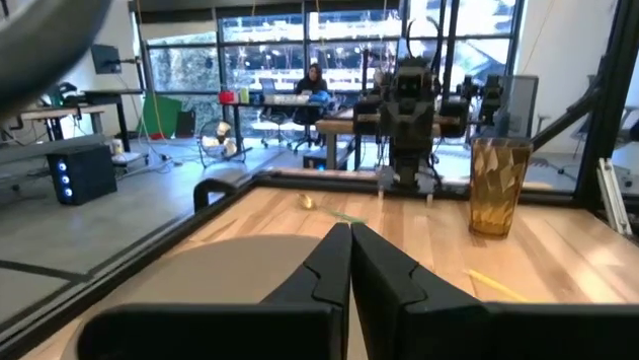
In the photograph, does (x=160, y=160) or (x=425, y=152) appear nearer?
(x=425, y=152)

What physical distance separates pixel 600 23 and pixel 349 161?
318.0cm

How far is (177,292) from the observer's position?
40.6 centimetres

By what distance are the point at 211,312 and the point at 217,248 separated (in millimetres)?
510

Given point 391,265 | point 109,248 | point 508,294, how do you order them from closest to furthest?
point 391,265 < point 508,294 < point 109,248

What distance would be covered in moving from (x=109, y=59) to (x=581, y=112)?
13.728ft

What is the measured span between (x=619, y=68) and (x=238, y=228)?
744mm

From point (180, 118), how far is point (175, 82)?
61.4 cm

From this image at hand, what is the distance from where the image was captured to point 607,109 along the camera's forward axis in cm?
60.5

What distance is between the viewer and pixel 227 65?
4611mm

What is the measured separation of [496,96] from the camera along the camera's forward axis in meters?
1.77

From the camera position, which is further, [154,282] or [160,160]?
[160,160]

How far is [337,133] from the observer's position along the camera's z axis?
2028 millimetres

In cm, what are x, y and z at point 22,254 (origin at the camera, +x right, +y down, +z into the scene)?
(-192.3, 47.9, 211.2)

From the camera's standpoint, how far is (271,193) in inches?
30.55

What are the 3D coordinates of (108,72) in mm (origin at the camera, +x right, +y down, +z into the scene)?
(-2284, -1165, 3548)

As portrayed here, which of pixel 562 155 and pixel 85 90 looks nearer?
pixel 85 90

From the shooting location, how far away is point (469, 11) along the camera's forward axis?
4.19 metres

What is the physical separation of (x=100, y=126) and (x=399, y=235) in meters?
3.76

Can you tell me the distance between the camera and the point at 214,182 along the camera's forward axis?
71.3 cm

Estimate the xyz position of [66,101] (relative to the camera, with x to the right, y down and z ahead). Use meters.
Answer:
(-2.459, -0.759, 3.175)

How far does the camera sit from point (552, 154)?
4043 millimetres

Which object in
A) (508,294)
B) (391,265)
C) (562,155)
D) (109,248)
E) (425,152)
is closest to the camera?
(391,265)
